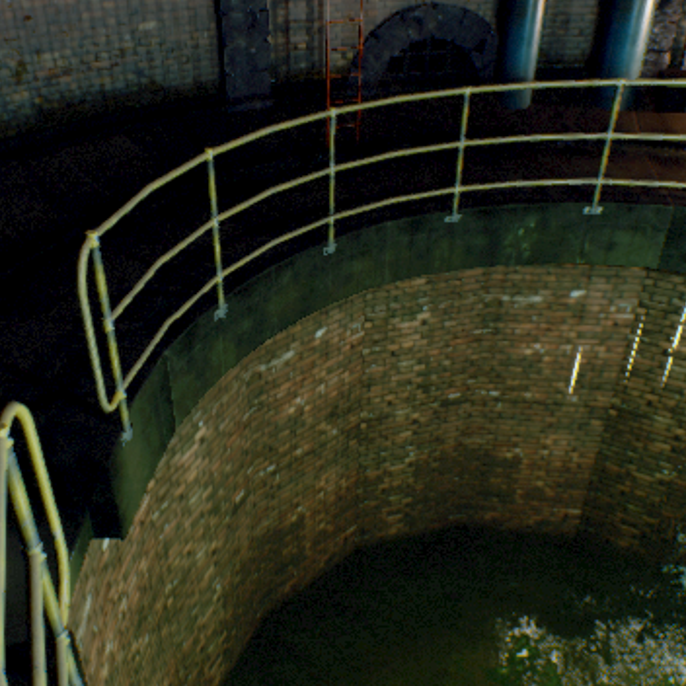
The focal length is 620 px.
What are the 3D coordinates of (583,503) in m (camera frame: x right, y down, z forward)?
(3.15, 2.08, 9.33)

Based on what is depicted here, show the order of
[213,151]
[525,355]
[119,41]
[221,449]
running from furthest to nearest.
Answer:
1. [525,355]
2. [119,41]
3. [221,449]
4. [213,151]

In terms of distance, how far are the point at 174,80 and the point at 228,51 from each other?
0.80m

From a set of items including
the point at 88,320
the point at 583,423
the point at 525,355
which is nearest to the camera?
the point at 88,320

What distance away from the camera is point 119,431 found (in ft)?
11.9

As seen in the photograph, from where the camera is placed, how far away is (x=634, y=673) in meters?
10.6

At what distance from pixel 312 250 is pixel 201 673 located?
4.70 m

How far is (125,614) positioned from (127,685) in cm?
64

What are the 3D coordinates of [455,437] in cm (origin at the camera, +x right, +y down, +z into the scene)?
(139, 117, 867)

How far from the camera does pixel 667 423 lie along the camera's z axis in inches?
323

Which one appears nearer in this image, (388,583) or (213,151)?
(213,151)

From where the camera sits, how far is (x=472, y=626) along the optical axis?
11.0 m

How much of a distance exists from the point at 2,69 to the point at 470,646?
10908 millimetres

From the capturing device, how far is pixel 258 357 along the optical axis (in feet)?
20.2

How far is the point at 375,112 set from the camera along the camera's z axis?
28.2 ft

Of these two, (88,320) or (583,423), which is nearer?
(88,320)

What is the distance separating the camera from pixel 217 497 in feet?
20.5

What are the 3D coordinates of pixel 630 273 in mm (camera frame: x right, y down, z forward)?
(3098, -819, 7342)

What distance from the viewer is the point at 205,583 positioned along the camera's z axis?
21.4 feet

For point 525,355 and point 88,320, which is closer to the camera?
point 88,320

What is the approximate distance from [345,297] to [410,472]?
133 inches

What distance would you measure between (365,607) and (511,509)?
2.64 m

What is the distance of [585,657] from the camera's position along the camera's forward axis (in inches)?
427
